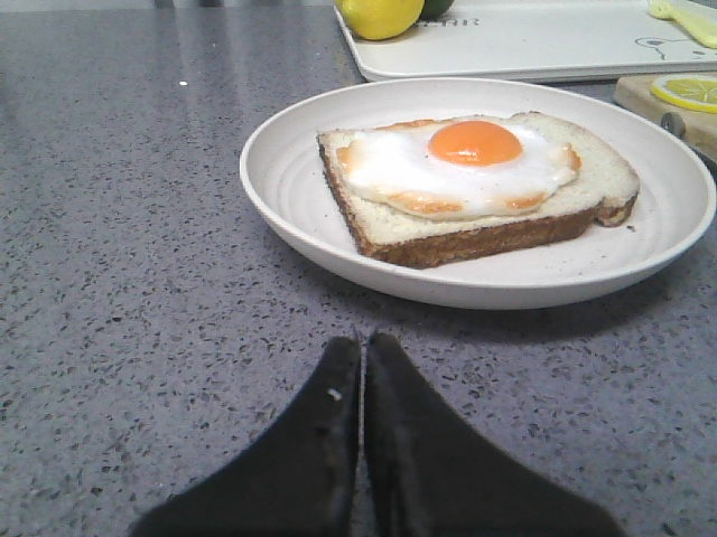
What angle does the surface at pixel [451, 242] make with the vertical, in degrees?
3
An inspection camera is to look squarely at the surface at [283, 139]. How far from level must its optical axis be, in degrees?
32
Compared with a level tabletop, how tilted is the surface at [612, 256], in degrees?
12
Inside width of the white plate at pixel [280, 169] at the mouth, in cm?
19.1
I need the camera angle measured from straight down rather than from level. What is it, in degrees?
53
